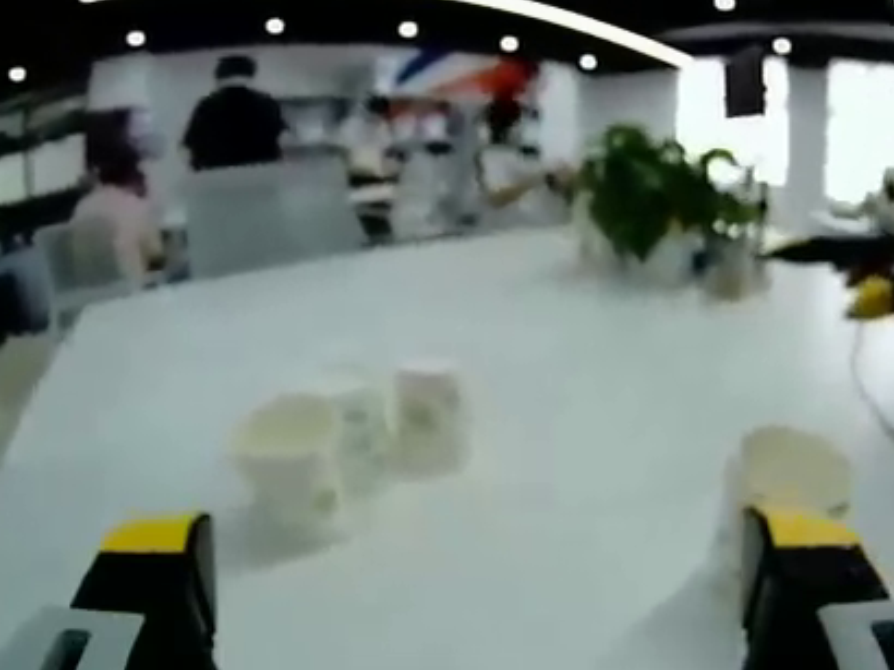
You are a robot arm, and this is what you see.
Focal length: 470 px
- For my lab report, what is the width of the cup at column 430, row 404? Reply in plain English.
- Edge to edge, the cup at column 430, row 404 spans 5.2 cm.
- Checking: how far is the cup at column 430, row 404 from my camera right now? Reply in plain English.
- The photo places the cup at column 430, row 404 at a depth of 33.1 cm.
